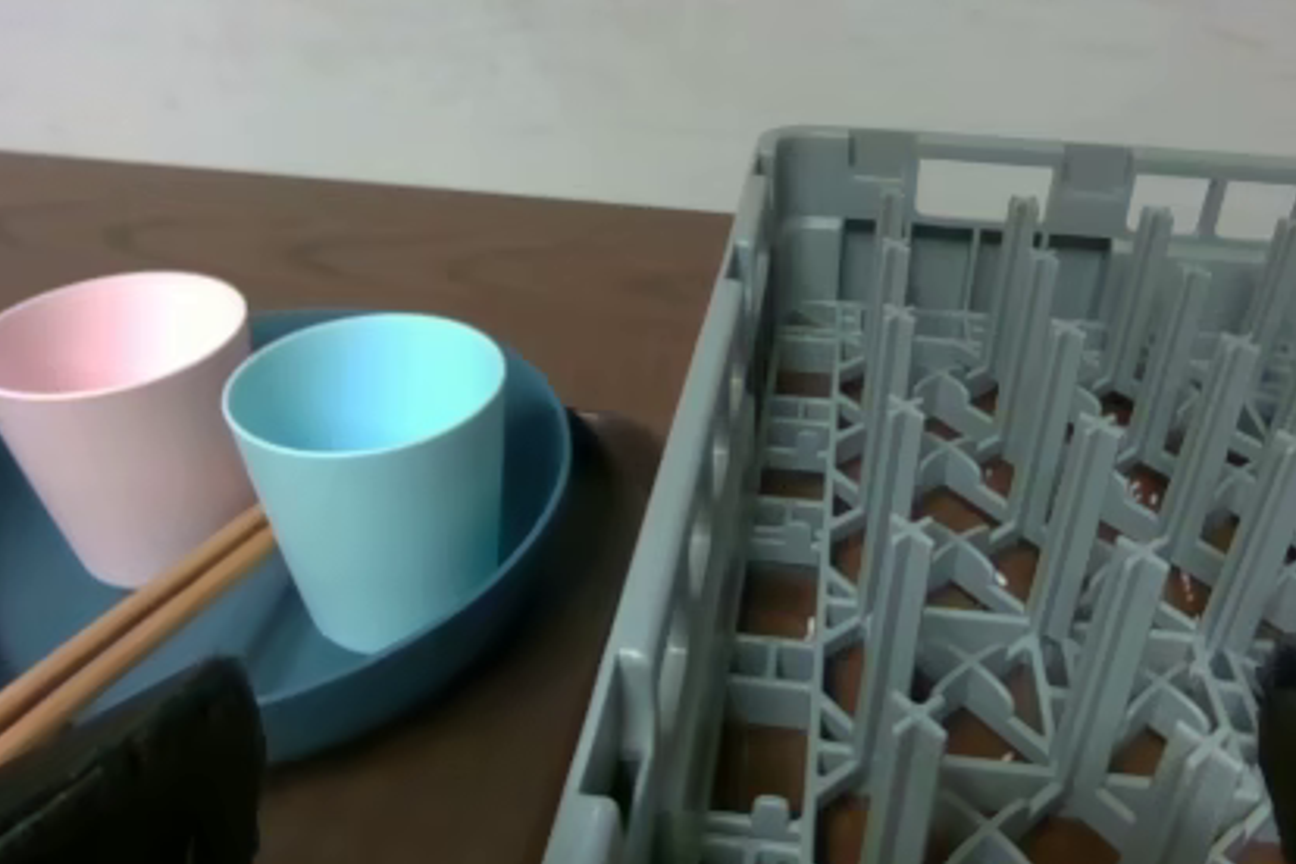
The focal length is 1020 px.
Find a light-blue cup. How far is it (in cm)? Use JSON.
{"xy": [361, 405], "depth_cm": 31.4}
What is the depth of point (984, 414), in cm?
43.2
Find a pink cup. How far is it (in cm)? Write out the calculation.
Location: (126, 417)
Edge pixels: (26, 476), (250, 338)
Apparent size = √((250 - 26)² + (476 - 338)²) = 263 px
Actual size ≈ 7.3 cm
Distance = focal length × actual size / apparent size = 1020 × 7.3 / 263 = 28.3 cm
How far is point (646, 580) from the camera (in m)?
0.206
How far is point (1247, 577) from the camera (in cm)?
29.4
